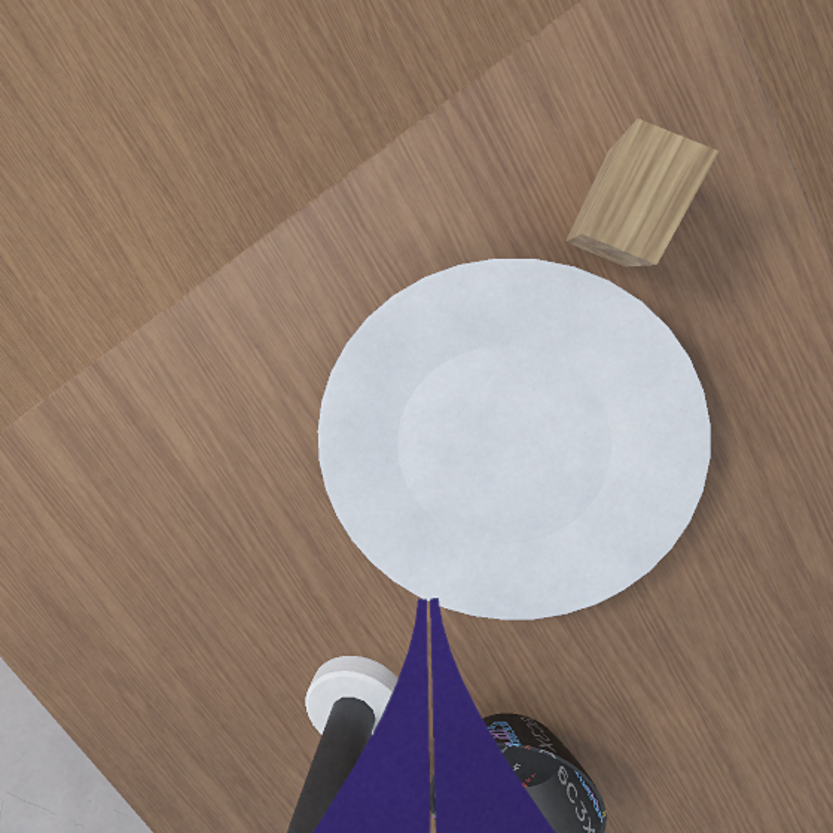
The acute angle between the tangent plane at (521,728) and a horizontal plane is 60 deg.
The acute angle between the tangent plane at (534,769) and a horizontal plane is 0 deg.
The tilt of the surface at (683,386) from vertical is 72 deg.
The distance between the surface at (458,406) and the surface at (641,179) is 6.7 inches.
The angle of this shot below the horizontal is 71 deg.
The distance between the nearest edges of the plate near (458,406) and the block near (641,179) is 0.5 inches.
